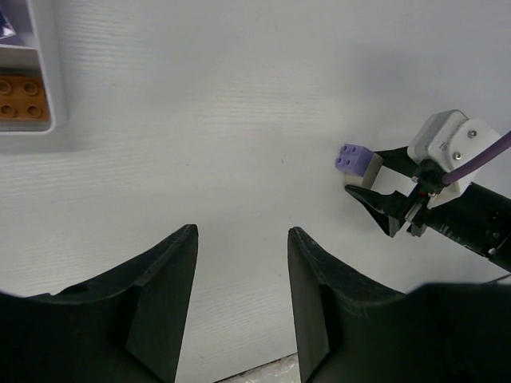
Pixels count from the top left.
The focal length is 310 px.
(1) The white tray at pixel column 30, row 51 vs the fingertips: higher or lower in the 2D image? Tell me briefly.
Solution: In the 2D image, the white tray at pixel column 30, row 51 appears higher than the fingertips.
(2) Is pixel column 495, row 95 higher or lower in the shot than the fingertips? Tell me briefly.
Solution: In the shot, pixel column 495, row 95 appears higher than the fingertips.
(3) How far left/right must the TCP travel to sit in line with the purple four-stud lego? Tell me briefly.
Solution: From here, 121 mm to the right.
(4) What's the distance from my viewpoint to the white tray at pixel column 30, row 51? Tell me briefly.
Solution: Roughly 173 mm from the viewpoint.
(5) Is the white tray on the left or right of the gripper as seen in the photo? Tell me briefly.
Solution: Left.
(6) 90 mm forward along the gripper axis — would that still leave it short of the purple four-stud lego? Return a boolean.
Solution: true
